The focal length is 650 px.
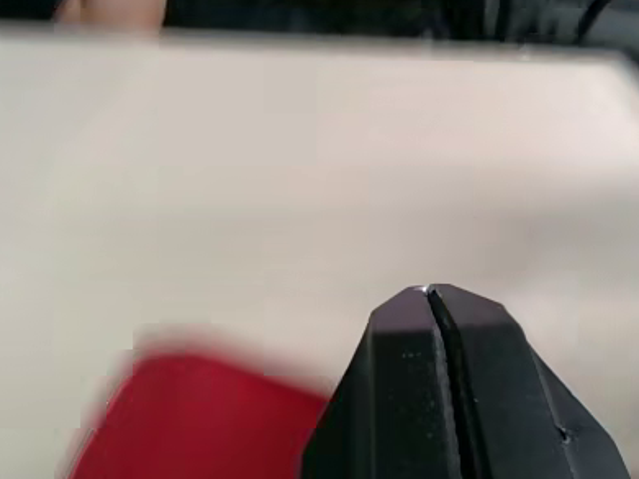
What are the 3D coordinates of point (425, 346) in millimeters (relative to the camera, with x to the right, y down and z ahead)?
(12, 12, 73)

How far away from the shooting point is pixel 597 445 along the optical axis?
63mm

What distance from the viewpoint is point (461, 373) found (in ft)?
0.227

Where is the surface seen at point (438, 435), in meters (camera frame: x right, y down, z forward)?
(0.011, 0.019, 0.061)

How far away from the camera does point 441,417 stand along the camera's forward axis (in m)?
0.063

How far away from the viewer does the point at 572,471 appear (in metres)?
0.059

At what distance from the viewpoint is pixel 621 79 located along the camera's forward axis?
624mm

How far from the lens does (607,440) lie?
0.064 m

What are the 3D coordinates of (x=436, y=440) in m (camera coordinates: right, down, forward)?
(0.011, 0.019, 0.061)

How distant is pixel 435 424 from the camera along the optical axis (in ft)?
0.204

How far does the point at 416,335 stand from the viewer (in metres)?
0.075

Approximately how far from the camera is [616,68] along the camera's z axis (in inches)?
25.95
